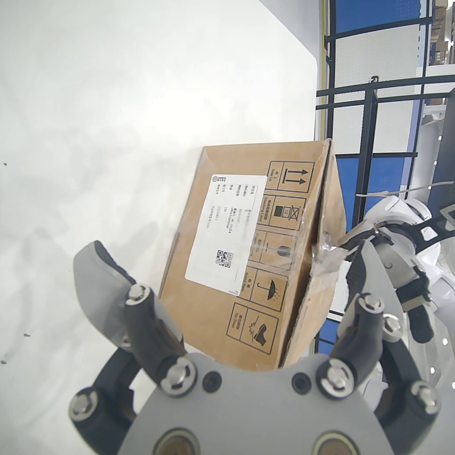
Prompt: Quick question, how long is the white label?
Response: 126 millimetres

Prompt: From this vantage point, how far off is the box?
Response: 210 millimetres

